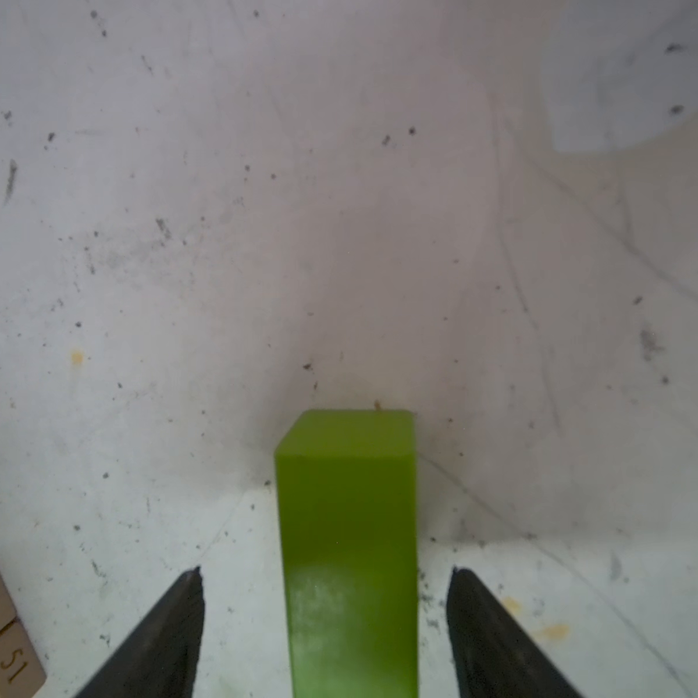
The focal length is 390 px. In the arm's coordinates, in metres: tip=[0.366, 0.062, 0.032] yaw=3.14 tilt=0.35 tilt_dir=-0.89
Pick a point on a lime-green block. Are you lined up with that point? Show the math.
Lime-green block: pixel (342, 454)
Going straight down, the gripper lands at: (321, 593)
Gap right in the image ≈ 0.006 m
Gap up in the image ≈ 0.037 m
Image right, in the arm's axes = (cos(yaw), sin(yaw)) = (cos(3.14), sin(3.14)) = (-1.000, 0.002)
Image up, in the arm's axes = (-sin(yaw), cos(yaw)) = (-0.002, -1.000)
Move = gap right · image right + gap up · image up = 0.006 · (-1.000, 0.002) + 0.037 · (-0.002, -1.000) = (-0.006, -0.037) m
New position = tip + move = (0.366, 0.062) + (-0.006, -0.037) = (0.360, 0.025) m
Length of the move = √((-0.006)² + (-0.037)²) = 0.037 m
Lined up (within 0.02 m)? 0.037 ≥ 0.02, so no
